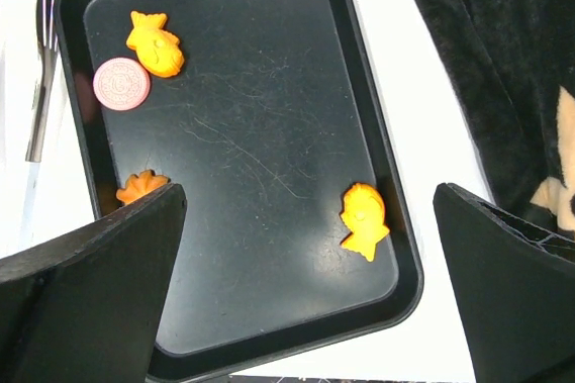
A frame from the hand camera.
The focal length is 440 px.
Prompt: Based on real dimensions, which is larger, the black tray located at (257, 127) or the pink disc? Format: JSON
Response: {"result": "black tray"}

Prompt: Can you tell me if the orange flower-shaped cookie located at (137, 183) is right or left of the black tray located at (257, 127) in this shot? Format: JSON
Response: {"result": "left"}

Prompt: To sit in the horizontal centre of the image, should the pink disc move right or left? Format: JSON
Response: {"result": "right"}

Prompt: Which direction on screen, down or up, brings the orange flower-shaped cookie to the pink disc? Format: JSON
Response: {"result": "up"}

